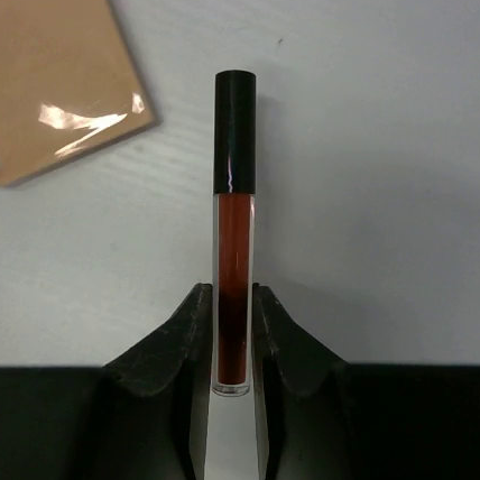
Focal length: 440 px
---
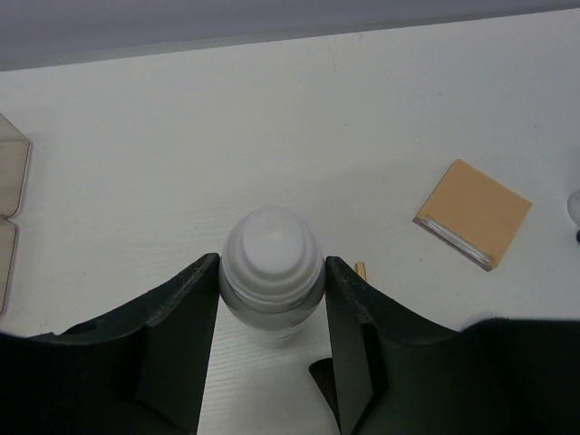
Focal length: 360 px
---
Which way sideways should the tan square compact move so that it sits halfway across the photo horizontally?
Left

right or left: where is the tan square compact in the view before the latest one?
Left

